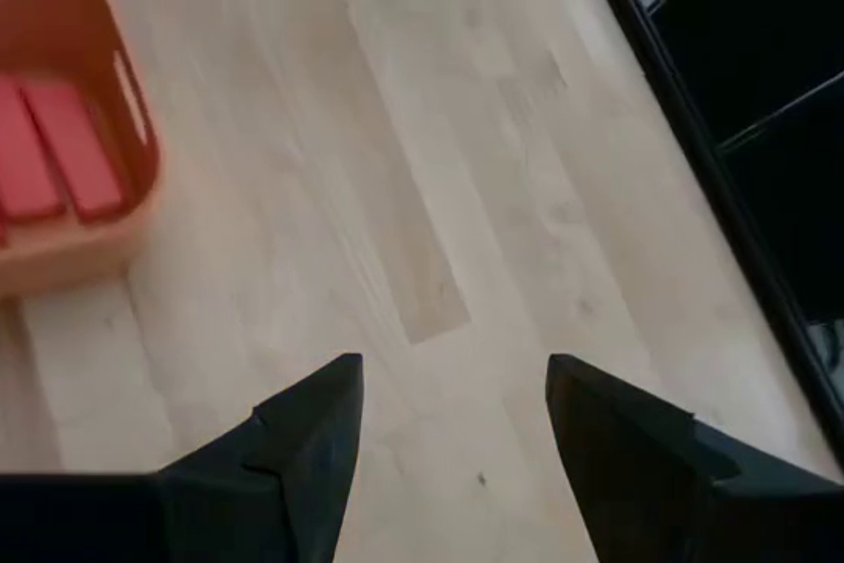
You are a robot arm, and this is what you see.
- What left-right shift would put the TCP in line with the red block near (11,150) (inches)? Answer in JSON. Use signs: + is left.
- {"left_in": 8.2}
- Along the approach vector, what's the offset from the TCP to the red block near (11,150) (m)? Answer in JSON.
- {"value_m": 0.156}
